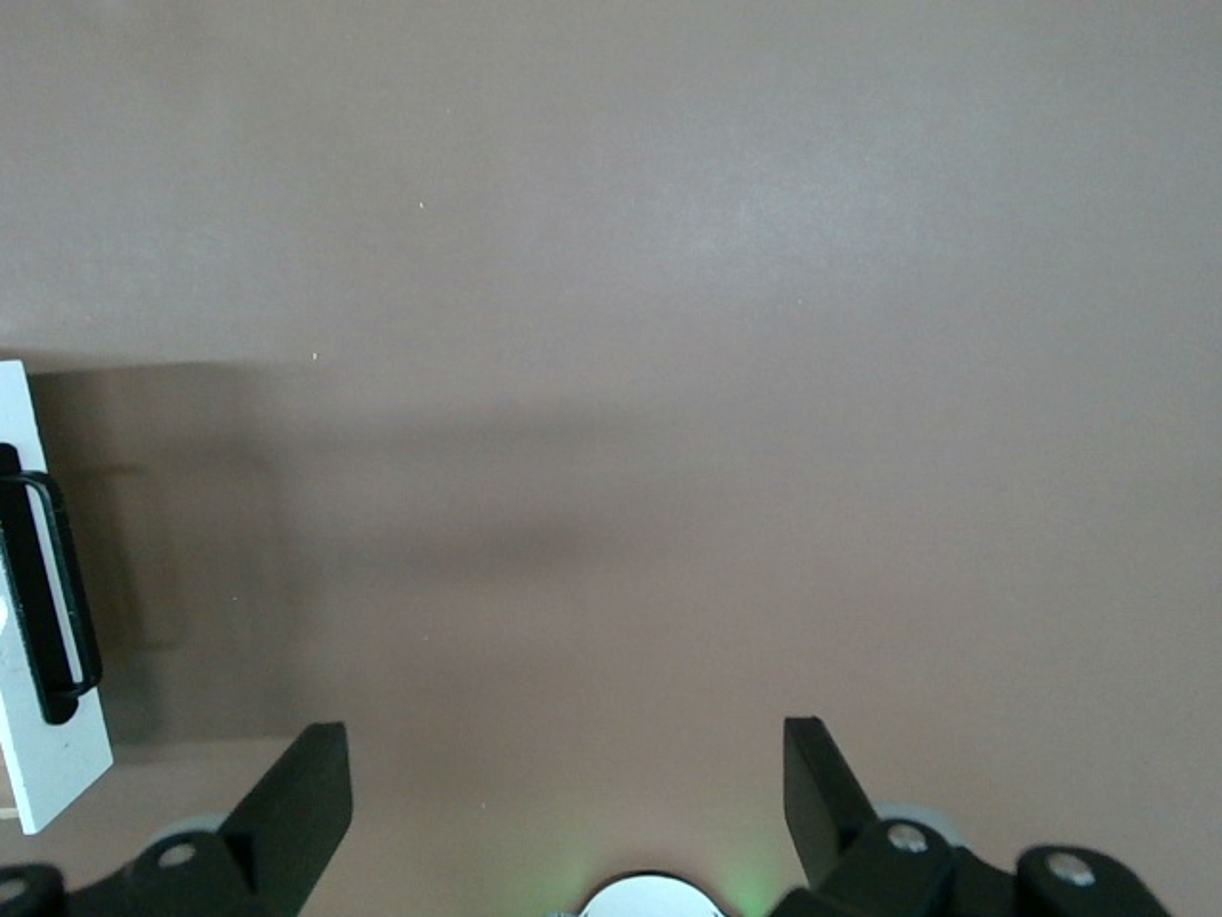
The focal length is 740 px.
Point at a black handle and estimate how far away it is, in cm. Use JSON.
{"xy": [58, 686], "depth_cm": 52.0}
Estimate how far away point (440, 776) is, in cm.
70.3
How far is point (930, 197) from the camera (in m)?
0.57
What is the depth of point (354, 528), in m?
0.65
